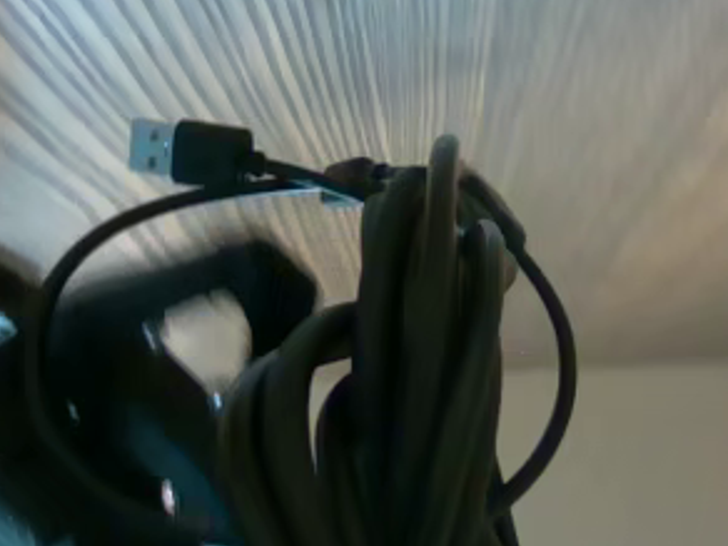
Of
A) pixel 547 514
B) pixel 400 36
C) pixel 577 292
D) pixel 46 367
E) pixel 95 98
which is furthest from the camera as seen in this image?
pixel 547 514

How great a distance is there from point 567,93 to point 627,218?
0.144m

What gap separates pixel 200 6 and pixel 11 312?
0.302 meters

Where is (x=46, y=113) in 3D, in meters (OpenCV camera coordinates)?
(-0.107, -0.054, 0.278)

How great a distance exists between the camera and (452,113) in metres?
0.280

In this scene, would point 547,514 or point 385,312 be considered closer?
point 385,312

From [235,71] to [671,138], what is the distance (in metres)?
0.165

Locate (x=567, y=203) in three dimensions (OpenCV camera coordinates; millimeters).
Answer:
(94, -32, 367)

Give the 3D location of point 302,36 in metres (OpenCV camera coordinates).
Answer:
(-0.017, -0.068, 0.232)

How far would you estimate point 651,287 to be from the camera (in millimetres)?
526

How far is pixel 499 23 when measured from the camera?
22.6 cm

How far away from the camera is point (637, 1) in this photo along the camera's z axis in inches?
8.48

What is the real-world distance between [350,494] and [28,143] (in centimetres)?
26.3

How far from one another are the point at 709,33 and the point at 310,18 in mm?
117

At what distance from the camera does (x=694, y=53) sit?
241 millimetres

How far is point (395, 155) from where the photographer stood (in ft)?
1.031

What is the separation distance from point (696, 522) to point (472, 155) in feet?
2.125

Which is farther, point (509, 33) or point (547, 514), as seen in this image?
point (547, 514)

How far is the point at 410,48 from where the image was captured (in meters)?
0.239

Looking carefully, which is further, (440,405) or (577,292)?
(577,292)

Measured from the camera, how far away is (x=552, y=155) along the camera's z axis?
316 millimetres

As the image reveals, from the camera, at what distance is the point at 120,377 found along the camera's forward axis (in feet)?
0.538

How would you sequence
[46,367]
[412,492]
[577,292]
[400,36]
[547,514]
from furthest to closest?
[547,514] → [577,292] → [400,36] → [46,367] → [412,492]
